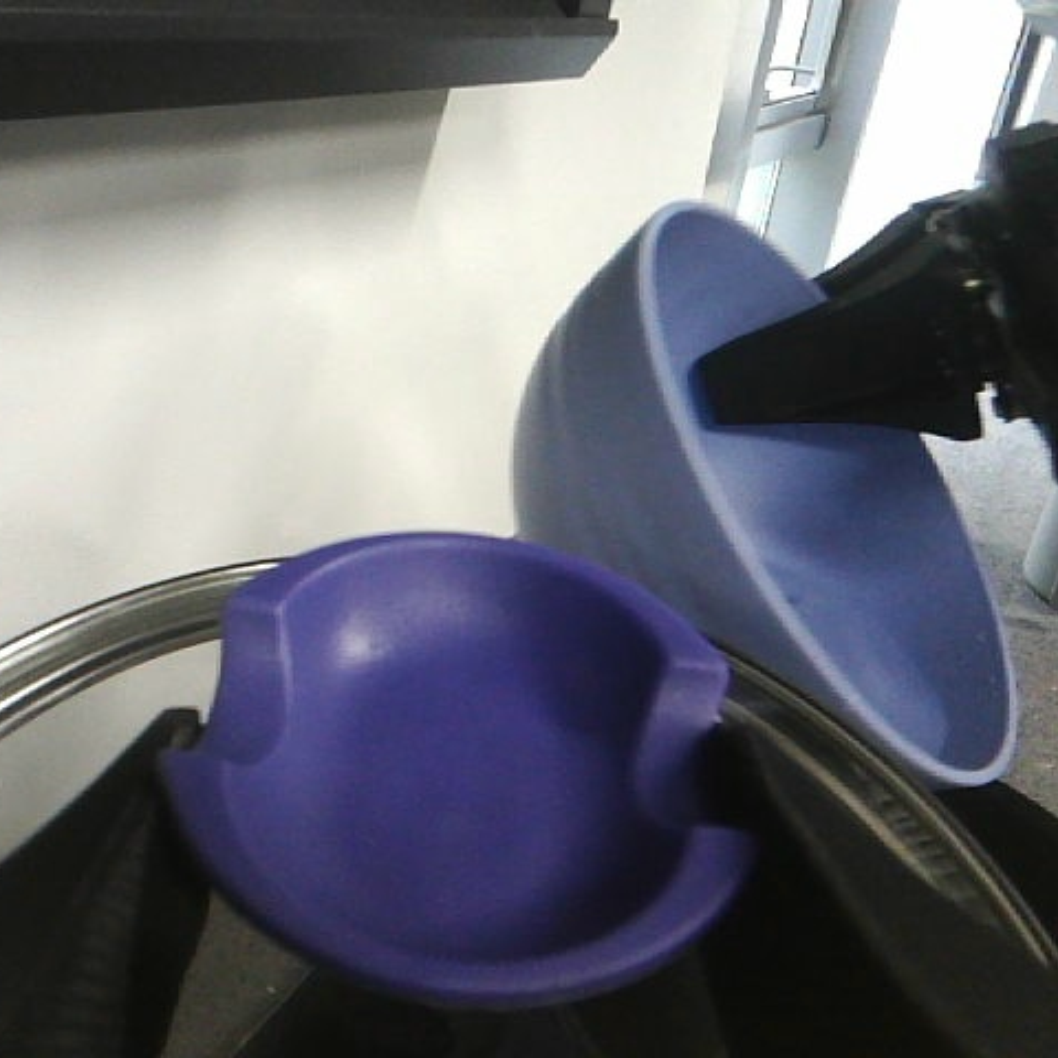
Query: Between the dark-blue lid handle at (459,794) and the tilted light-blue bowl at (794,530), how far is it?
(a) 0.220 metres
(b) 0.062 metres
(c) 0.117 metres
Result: a
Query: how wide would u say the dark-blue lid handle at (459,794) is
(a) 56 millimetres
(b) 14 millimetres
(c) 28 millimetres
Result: a
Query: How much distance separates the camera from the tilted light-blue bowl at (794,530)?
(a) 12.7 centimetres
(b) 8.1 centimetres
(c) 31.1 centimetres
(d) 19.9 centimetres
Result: c
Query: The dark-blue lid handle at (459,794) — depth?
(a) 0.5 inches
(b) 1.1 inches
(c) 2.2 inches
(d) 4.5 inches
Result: d
